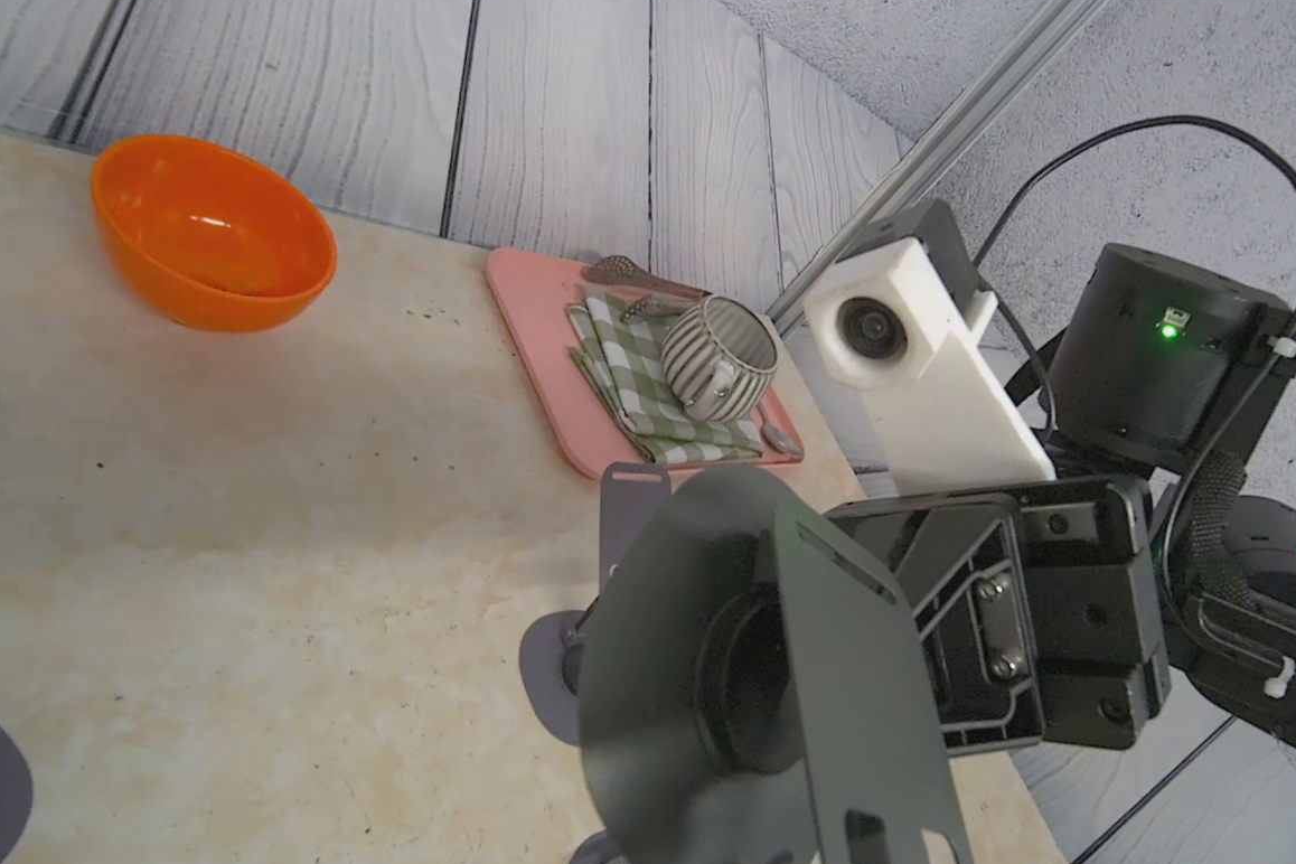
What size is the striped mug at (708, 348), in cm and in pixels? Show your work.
Real size ≈ 10.0 cm
Edge pixels: (680, 316), (757, 404)
Size in pixels = √((757 − 680)² + (404 − 316)²) = 117 px
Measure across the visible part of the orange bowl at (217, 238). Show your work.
Real size ≈ 10.2 cm
Edge pixels: (151, 304), (257, 162)
Size in pixels = √((257 − 151)² + (304 − 162)²) = 177 px
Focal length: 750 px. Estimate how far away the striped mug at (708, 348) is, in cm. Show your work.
Distance = focal length × real size / size in pixels = 750 × 10.0 / 117 = 64.1 cm
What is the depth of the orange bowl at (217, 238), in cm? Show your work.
Distance = focal length × real size / size in pixels = 750 × 10.2 / 177 = 43.2 cm
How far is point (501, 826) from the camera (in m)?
0.386
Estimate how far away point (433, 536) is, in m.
0.451
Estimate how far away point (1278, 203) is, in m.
0.636
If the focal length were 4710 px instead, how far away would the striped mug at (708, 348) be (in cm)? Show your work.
Distance = focal length × real size / size in pixels = 4710 × 10.0 / 117 = 402.6 cm
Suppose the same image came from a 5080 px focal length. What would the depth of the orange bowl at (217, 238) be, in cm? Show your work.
Distance = focal length × real size / size in pixels = 5080 × 10.2 / 177 = 292.7 cm
